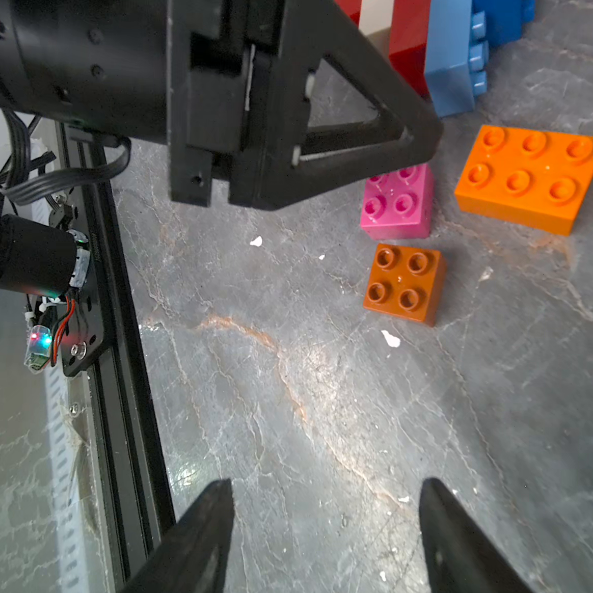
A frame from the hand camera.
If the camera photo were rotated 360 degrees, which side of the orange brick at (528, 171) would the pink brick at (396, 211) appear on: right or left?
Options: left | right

left

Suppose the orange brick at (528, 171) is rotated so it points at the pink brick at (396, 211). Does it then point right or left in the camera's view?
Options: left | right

left

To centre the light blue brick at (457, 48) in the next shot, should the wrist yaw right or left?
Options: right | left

right

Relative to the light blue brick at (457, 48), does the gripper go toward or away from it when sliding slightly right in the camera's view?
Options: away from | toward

toward

